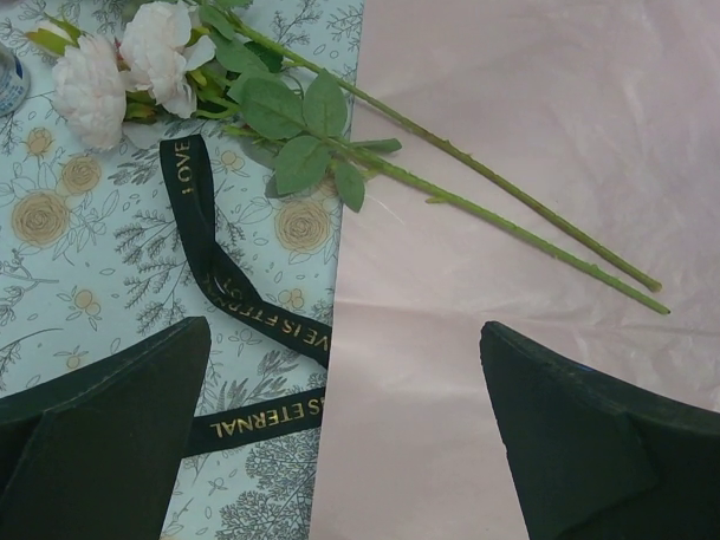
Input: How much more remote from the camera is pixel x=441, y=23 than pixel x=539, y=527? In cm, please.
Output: ~24.5 cm
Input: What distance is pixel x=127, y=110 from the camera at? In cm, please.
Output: ~30.3 cm
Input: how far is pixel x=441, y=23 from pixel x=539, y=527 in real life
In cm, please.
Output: ~34.6 cm
